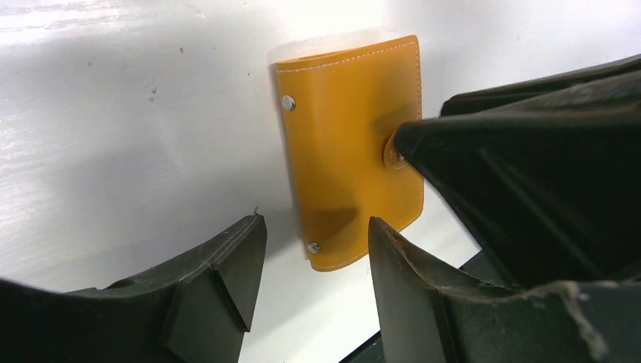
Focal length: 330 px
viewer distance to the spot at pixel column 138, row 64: 10.8 cm
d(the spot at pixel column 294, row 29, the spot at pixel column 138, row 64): 6.3 cm
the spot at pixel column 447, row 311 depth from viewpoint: 5.1 cm
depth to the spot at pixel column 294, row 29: 13.7 cm
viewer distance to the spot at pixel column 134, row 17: 10.4 cm
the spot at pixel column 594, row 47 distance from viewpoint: 33.4 cm
